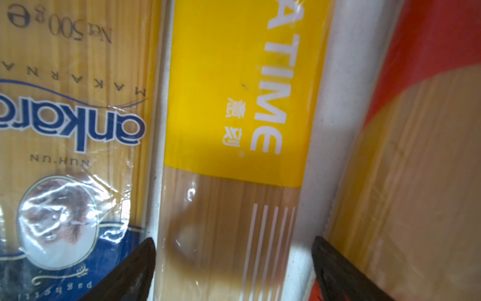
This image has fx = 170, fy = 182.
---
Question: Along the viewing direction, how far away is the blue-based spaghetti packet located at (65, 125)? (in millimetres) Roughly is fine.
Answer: Estimated at 91 mm.

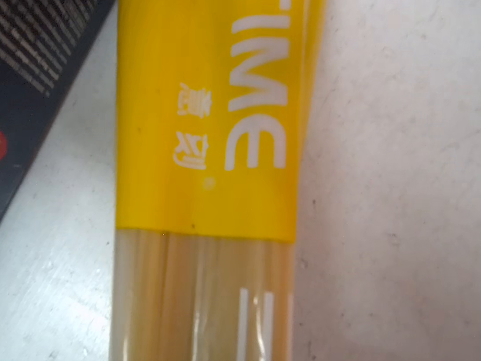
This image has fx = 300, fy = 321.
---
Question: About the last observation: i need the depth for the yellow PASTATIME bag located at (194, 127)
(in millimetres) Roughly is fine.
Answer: Roughly 76 mm.

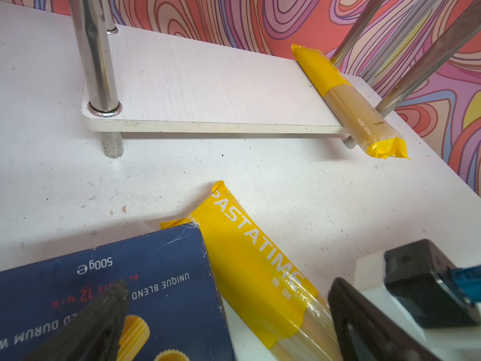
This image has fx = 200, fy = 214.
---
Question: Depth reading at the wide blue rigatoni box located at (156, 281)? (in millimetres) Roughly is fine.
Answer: It's roughly 128 mm from the lens.

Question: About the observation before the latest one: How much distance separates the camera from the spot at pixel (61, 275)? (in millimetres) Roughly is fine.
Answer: I'd estimate 105 mm.

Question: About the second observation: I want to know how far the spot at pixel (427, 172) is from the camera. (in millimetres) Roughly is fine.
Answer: Depth: 119 mm.

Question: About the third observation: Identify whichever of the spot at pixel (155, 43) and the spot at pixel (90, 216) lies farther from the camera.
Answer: The spot at pixel (155, 43) is deeper.

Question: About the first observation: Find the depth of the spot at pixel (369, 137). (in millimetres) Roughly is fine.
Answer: The spot at pixel (369, 137) sits about 87 mm away.

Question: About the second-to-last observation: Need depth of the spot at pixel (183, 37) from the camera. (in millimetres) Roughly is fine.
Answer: 82 mm or so.

